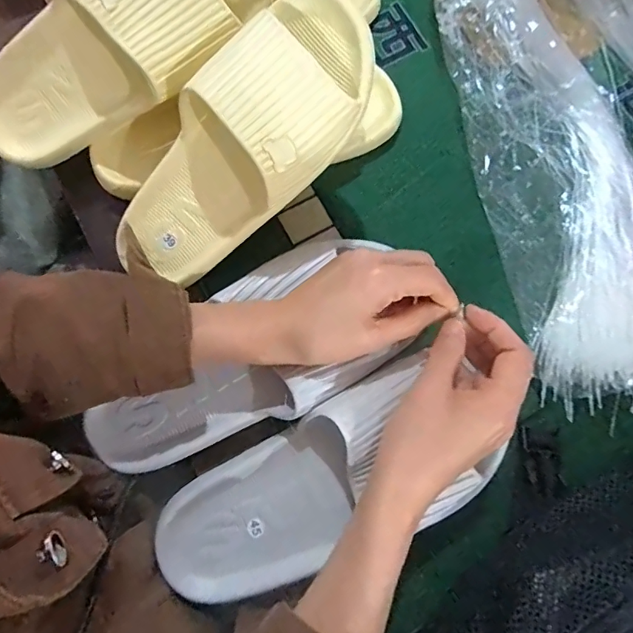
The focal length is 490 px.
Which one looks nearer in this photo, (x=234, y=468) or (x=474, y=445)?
(x=474, y=445)

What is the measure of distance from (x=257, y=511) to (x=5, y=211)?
479 millimetres

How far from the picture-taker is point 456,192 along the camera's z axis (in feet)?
1.397

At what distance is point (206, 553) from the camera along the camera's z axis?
1.154 feet

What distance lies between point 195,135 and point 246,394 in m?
0.194

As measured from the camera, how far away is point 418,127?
42.9 centimetres

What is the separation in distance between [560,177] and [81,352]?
0.407 metres

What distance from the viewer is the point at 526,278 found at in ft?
1.395

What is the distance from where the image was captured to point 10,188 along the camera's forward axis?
55.5 cm

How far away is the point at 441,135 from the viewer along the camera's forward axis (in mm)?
430

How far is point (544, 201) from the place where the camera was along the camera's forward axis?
1.403 ft

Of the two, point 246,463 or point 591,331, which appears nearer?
point 246,463

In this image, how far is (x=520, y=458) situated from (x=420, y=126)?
285 mm

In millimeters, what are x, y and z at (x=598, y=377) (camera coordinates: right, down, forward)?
(209, 44, 387)

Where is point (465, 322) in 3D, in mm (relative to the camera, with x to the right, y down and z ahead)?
(100, 3, 340)

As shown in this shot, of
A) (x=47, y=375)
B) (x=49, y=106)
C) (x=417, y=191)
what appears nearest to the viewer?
(x=47, y=375)

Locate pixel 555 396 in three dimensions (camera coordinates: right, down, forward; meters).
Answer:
(0.181, 0.060, 0.394)

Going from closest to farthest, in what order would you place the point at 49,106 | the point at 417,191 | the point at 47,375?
the point at 47,375 < the point at 49,106 < the point at 417,191

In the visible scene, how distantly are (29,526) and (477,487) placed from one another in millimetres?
290

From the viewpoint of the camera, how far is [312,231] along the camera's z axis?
1.358ft

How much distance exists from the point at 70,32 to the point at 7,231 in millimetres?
331

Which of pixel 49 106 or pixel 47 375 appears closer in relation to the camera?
pixel 47 375

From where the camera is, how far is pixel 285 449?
363mm
